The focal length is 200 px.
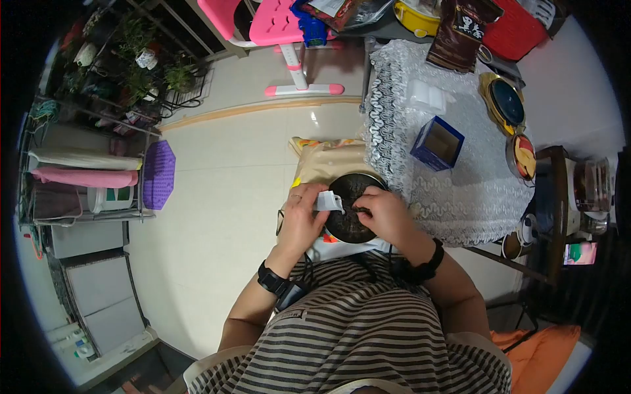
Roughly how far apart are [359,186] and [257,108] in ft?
2.656

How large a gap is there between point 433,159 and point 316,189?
0.786 feet

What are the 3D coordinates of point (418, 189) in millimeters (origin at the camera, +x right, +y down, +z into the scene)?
(203, -18, 395)

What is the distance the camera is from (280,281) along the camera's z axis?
0.341 m

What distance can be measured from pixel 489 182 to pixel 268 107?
1010 mm

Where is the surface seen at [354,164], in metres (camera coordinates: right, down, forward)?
(0.074, -0.077, 0.462)

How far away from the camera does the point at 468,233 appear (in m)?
0.380

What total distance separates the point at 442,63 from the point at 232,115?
101.2 cm

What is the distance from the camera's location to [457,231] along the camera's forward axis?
0.381 m

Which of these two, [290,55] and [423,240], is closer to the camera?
[423,240]

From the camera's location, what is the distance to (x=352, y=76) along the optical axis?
90.1 cm

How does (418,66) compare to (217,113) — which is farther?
(217,113)

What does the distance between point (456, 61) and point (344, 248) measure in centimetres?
55.7

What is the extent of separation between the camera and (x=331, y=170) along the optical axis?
1.517ft

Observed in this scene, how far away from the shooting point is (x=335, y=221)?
0.431 meters

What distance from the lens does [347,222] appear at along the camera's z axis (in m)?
0.438

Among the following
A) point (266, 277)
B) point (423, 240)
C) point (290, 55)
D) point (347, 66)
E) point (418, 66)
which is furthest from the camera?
point (347, 66)

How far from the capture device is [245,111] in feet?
3.150

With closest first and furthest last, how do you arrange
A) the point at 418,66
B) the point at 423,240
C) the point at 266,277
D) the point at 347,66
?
the point at 423,240 → the point at 266,277 → the point at 418,66 → the point at 347,66

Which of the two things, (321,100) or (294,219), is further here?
(321,100)

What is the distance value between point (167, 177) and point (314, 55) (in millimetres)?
1228

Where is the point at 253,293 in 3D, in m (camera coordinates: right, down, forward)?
(-0.133, 0.183, 0.343)

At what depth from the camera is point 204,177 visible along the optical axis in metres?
1.048
